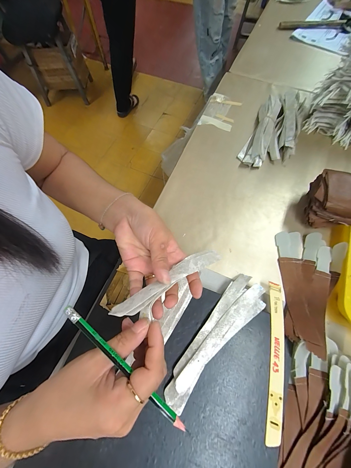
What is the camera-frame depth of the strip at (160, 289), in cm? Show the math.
Opposite edges: (117, 316), (213, 251)
Actual span across the line of sight ≈ 14.0 cm
Span in the image = √((213 - 117)² + (316 - 251)²) = 116 px
Focal length ≈ 200 px
Depth = focal length · actual span / span in the image = 200 · 14.0 / 116 = 24.1 cm
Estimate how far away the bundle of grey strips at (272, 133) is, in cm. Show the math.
Opposite edges: (294, 90), (257, 168)
Actual span across the line of sight ≈ 21.1 cm
Span in the image = √((294 - 257)² + (168 - 90)²) = 86 px
Depth = focal length · actual span / span in the image = 200 · 21.1 / 86 = 49.1 cm
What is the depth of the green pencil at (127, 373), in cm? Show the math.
Opposite edges: (65, 309), (185, 429)
Actual span across the line of sight ≈ 14.5 cm
Span in the image = √((185 - 65)² + (429 - 309)²) = 170 px
Depth = focal length · actual span / span in the image = 200 · 14.5 / 170 = 17.1 cm
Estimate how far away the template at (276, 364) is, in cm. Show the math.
Opposite edges: (277, 284), (274, 447)
Actual span across the line of sight ≈ 23.7 cm
Span in the image = √((277 - 274)² + (447 - 284)²) = 163 px
Depth = focal length · actual span / span in the image = 200 · 23.7 / 163 = 29.1 cm
